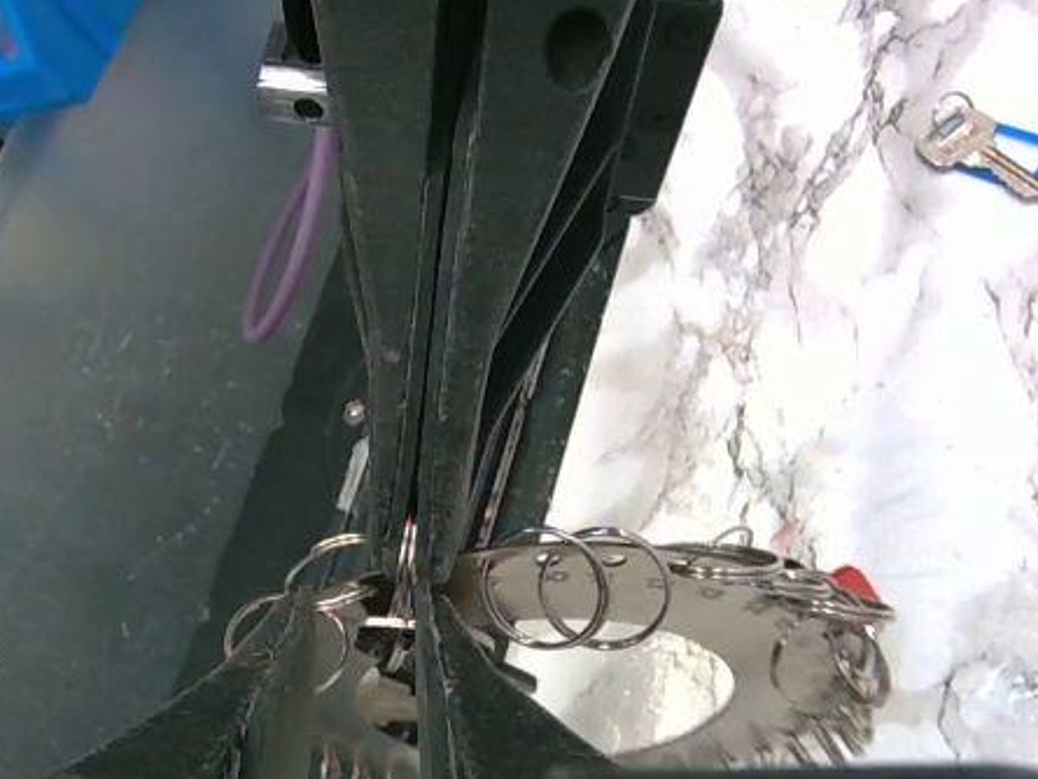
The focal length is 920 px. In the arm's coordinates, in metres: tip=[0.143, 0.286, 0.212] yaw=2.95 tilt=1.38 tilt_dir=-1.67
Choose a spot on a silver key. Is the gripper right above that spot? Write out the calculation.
Silver key: pixel (959, 141)
Spot straight below the gripper: (392, 636)
Gap right in the picture: about 0.157 m
Gap up in the picture: about 0.232 m
Picture right, in the arm's axes = (cos(yaw), sin(yaw)) = (cos(2.95), sin(2.95)) = (-0.982, 0.190)
Picture up, in the arm's axes = (-sin(yaw), cos(yaw)) = (-0.190, -0.982)
Move = gap right * picture right + gap up * picture up = 0.157 * (-0.982, 0.190) + 0.232 * (-0.190, -0.982) = (-0.198, -0.198) m
Target = tip + move = (0.143, 0.286) + (-0.198, -0.198) = (-0.055, 0.088) m
Distance to move = sqrt((-0.198)^2 + (-0.198)^2) = 0.280 m
Lined up (within 0.02 m)? 0.280 >= 0.02, so no
